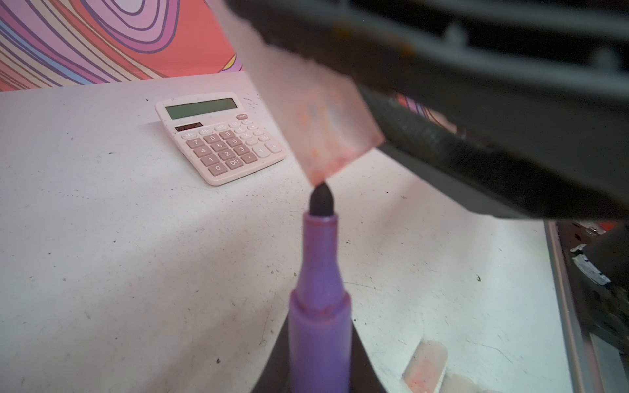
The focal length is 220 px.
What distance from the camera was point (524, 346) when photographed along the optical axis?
191 mm

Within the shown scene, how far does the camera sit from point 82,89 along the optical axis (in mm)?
361

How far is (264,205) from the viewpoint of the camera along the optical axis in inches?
9.88

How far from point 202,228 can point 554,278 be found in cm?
39.5

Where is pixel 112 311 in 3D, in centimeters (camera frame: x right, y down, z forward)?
(-14.1, 7.7, 15.2)

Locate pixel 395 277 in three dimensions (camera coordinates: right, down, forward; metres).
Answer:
(0.078, 0.078, 0.217)

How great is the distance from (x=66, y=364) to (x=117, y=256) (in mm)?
70

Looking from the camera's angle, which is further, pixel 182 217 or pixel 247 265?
pixel 182 217

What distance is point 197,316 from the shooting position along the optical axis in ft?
0.525

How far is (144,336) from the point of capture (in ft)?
0.478

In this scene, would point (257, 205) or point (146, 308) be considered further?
point (257, 205)

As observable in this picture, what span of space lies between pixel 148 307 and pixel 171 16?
54.3 centimetres

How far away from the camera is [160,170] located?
259 millimetres

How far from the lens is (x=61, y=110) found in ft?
1.004

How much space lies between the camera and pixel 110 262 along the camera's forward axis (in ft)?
0.574

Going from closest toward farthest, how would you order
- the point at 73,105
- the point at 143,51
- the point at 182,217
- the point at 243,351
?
1. the point at 243,351
2. the point at 182,217
3. the point at 73,105
4. the point at 143,51

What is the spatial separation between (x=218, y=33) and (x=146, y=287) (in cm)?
57.9
